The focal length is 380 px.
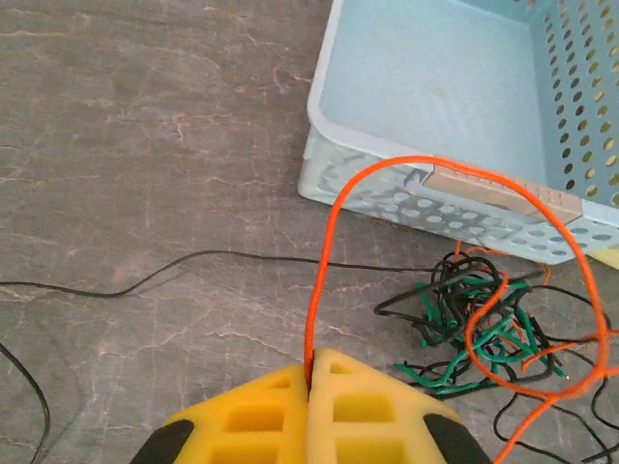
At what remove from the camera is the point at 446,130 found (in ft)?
0.990

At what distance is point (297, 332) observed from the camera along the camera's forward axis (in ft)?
0.720

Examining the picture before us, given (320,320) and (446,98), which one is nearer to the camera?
(320,320)

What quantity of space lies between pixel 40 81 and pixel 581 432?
411 millimetres

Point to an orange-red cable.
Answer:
(328,243)

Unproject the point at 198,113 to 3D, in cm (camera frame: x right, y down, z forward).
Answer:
(-7.4, -8.4, 26.6)

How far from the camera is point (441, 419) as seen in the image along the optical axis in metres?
0.061

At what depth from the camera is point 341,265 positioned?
24.0 centimetres

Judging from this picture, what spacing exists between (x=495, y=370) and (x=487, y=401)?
19 mm

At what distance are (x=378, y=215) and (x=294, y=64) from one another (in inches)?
5.70

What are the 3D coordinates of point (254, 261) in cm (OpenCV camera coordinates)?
(-3.0, 1.7, 23.1)

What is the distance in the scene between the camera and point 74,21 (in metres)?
0.277

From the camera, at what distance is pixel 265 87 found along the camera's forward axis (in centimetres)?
28.7

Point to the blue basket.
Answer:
(324, 88)

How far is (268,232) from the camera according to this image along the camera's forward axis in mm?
241

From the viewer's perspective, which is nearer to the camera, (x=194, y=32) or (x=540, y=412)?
(x=540, y=412)

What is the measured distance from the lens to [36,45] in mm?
262

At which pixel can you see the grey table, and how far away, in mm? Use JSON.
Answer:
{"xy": [146, 145], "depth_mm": 248}

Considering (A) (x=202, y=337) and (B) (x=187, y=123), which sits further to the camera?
(B) (x=187, y=123)

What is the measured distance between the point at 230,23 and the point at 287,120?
0.104m
